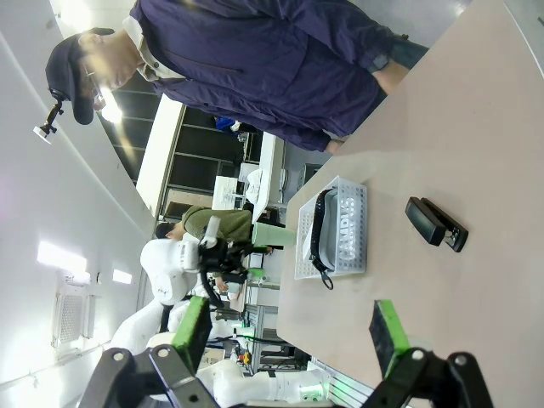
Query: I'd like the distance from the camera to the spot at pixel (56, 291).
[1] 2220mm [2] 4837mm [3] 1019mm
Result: 1
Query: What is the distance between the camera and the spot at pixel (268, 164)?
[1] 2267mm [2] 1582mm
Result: 1
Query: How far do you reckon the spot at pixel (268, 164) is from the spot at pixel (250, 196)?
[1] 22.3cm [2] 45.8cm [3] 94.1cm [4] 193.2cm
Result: 2
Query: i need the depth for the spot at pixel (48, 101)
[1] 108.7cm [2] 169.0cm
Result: 2
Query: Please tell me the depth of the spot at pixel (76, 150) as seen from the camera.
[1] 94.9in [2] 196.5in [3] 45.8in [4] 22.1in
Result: 1
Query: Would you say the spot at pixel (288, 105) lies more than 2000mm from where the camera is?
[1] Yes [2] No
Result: 2
